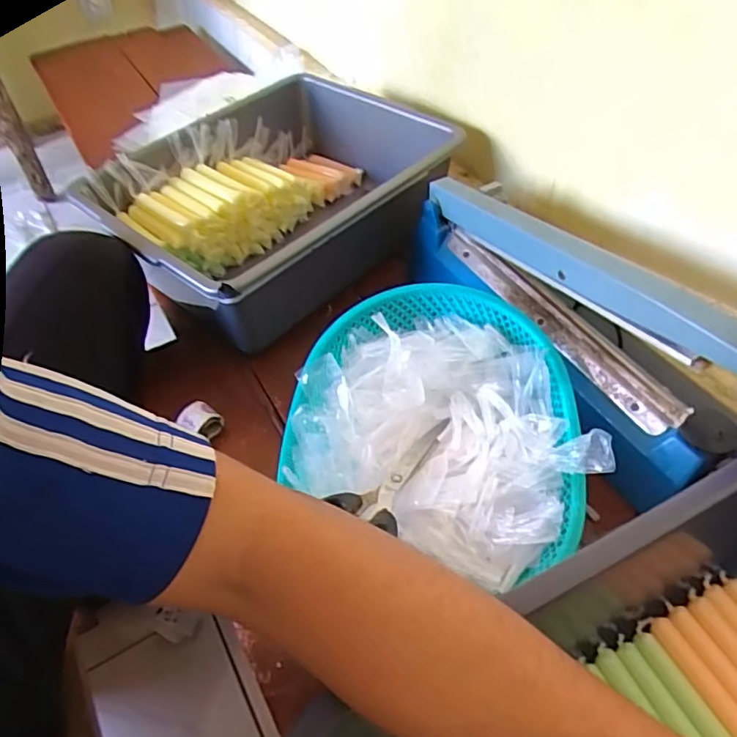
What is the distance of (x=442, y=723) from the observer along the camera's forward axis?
26.5cm

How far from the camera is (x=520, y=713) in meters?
0.260

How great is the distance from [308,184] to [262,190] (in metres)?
0.079

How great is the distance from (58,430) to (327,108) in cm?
71.5

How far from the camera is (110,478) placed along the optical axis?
0.833ft

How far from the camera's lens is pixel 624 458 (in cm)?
49.5

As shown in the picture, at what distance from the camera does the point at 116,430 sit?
0.267m

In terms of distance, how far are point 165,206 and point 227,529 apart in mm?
548

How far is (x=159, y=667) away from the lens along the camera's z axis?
0.742 m

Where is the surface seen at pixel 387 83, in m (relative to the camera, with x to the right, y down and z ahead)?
(0.033, -0.484, 0.997)

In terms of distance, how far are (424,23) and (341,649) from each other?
0.767 meters

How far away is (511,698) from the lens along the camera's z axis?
0.261m

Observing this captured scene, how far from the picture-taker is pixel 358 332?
0.560 meters

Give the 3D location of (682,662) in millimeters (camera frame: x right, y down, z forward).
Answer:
(225, 211, 421)

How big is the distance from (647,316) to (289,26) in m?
1.069

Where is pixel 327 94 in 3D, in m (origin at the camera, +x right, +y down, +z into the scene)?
(-0.057, -0.385, 0.823)

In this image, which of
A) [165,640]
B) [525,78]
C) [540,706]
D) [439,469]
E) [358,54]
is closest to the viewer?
[540,706]

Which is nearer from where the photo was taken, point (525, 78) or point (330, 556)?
point (330, 556)

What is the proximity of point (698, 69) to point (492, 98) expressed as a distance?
1.071 ft

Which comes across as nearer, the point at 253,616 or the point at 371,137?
the point at 253,616

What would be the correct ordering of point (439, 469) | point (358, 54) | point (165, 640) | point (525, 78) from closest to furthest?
point (439, 469), point (165, 640), point (525, 78), point (358, 54)

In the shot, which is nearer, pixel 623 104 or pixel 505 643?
pixel 505 643

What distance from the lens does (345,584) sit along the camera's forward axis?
0.870 feet
